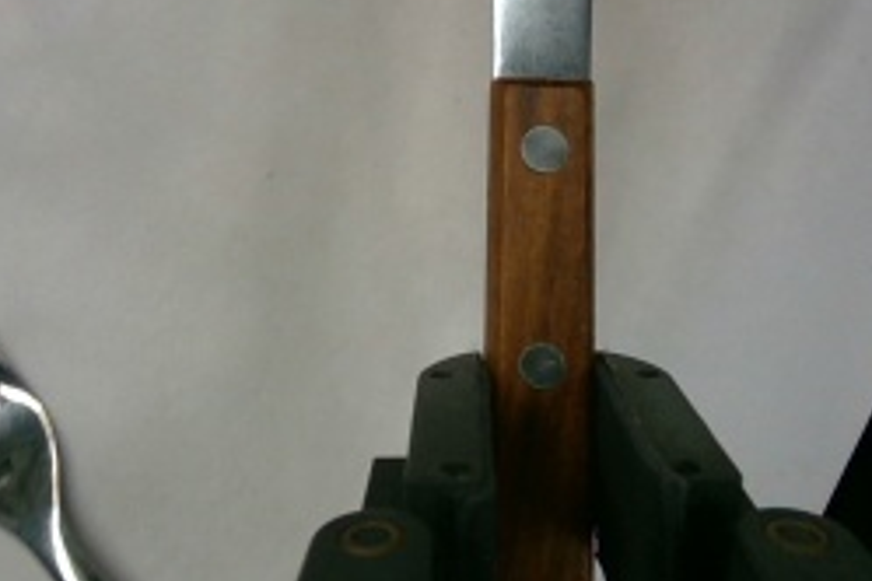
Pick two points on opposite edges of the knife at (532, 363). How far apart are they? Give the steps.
Physical size ~ 1.1 cm
Endpoints: (488, 363), (589, 364)
Size in the image = sqrt((589 - 488)**2 + (364 - 363)**2) = 101 px
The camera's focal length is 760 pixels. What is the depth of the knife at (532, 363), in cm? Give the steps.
Depth = focal length * physical size / size in the image = 760 * 1.1 / 101 = 8.3 cm
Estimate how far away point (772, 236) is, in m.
0.172
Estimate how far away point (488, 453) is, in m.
0.074
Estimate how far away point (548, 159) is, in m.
0.083
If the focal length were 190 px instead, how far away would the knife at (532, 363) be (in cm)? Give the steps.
Depth = focal length * physical size / size in the image = 190 * 1.1 / 101 = 2.1 cm
